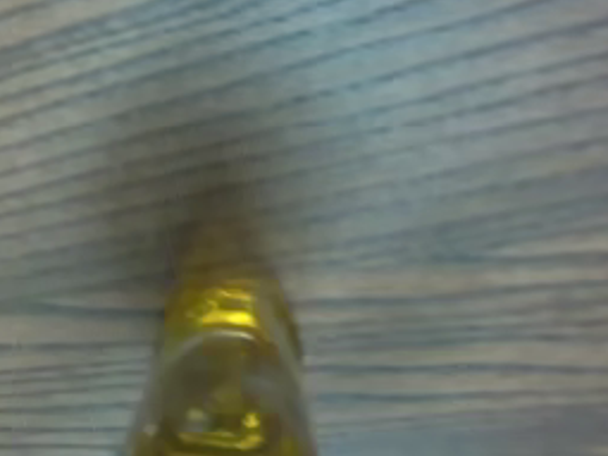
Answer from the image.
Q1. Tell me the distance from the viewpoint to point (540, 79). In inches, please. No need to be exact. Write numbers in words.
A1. Ten inches

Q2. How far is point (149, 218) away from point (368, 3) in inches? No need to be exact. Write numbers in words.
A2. Four inches

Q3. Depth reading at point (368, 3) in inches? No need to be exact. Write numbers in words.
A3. Nine inches

